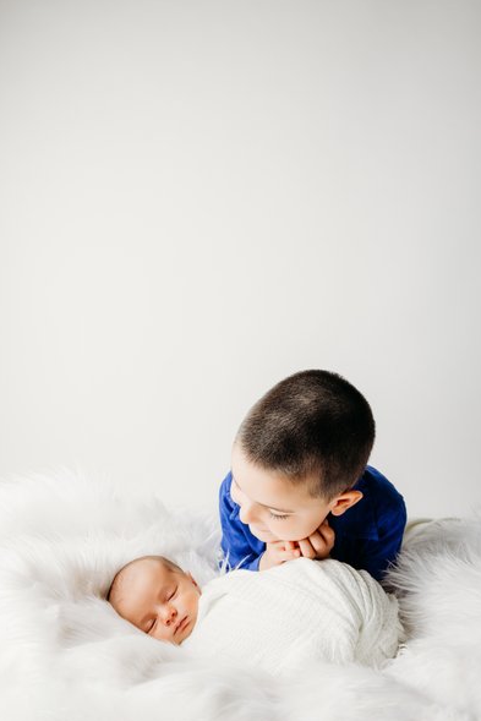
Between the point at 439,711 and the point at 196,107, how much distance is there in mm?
1669

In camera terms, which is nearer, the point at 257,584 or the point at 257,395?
the point at 257,584

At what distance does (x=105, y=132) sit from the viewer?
2260 millimetres

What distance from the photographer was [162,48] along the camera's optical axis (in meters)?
2.20

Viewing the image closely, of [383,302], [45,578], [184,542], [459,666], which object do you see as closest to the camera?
[459,666]

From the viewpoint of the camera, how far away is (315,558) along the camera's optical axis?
1.22 metres

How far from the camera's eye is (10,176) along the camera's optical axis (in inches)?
91.3

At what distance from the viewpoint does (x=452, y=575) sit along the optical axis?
1250 millimetres

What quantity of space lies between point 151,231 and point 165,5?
569 mm

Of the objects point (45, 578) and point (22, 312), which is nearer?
point (45, 578)

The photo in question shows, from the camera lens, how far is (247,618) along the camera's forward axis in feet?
3.75

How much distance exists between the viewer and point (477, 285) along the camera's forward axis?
210cm

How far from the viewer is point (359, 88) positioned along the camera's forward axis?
84.3 inches

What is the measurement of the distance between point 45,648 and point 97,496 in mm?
466

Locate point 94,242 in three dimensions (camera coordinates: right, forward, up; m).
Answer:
(-0.39, 2.30, 0.31)

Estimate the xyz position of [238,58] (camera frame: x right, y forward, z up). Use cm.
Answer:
(-1, 218, 76)

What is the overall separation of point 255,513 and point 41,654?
0.32m

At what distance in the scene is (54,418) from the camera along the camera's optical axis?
2383 millimetres

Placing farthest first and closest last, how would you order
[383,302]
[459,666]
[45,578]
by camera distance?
1. [383,302]
2. [45,578]
3. [459,666]

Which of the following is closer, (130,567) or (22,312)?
(130,567)

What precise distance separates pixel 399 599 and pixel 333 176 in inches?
46.9

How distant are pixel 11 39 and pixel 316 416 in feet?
5.31

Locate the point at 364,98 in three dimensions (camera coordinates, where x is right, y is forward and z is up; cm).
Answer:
(31, 214, 65)
